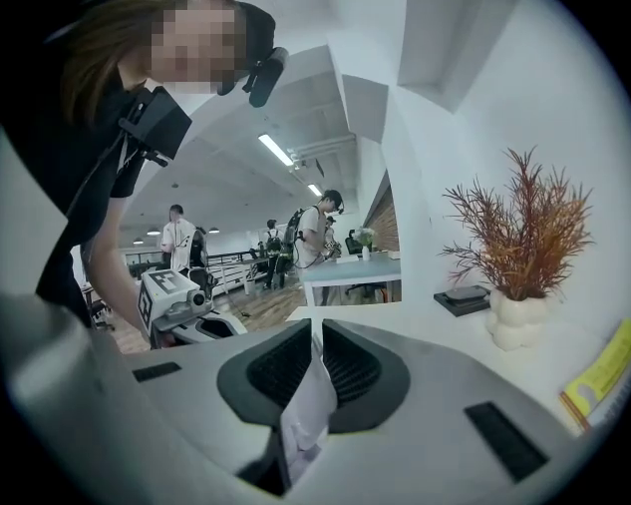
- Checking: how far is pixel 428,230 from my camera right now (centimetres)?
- 37.7 cm
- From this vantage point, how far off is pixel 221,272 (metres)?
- 3.491 m
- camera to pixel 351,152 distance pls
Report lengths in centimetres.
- 304.3 cm
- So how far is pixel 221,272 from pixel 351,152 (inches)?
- 170.1 in
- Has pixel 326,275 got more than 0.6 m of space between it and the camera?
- yes
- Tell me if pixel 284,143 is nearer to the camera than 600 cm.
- yes
